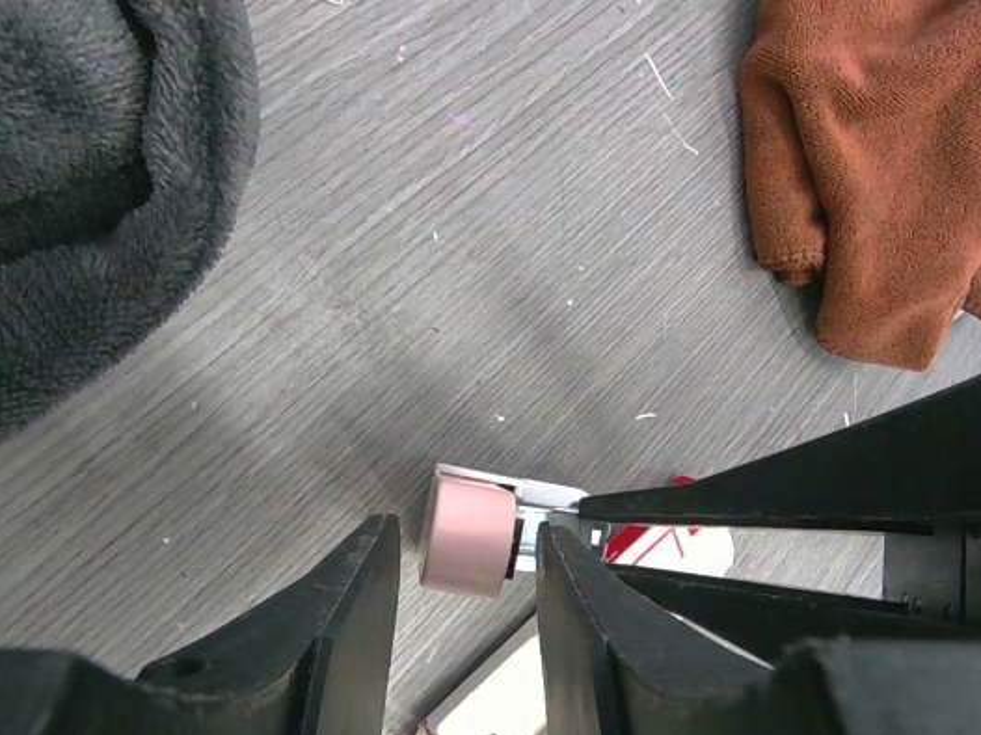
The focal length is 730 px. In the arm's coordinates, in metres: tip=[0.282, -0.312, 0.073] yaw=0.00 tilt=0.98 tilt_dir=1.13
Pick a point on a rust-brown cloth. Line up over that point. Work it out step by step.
Rust-brown cloth: pixel (907, 121)
Where the gripper would land: (464, 532)
Gap right in the image: about 0.185 m
Gap up in the image: about 0.128 m
Image right, in the arm's axes = (cos(yaw), sin(yaw)) = (cos(0.00), sin(0.00)) = (1.000, 0.000)
Image up, in the arm's axes = (-sin(yaw), cos(yaw)) = (0.000, 1.000)
Move = gap right * image right + gap up * image up = 0.185 * (1.000, 0.000) + 0.128 * (0.000, 1.000) = (0.185, 0.128) m
New position = tip + move = (0.282, -0.312) + (0.185, 0.128) = (0.467, -0.184) m
Length of the move = sqrt(0.185^2 + 0.128^2) = 0.225 m
Already lined up (within 0.02 m)? 0.225 >= 0.02, so no
